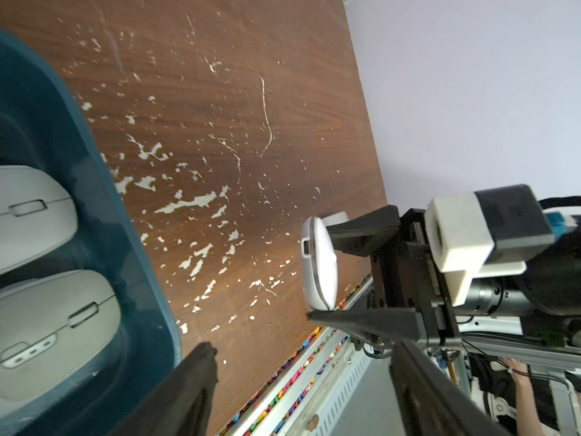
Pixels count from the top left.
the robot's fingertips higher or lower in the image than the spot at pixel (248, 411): higher
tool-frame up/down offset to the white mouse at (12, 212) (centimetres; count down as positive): -2.5
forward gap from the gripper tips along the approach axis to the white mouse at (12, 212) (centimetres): 6.5
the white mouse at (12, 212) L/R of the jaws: left
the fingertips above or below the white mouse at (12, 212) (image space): below
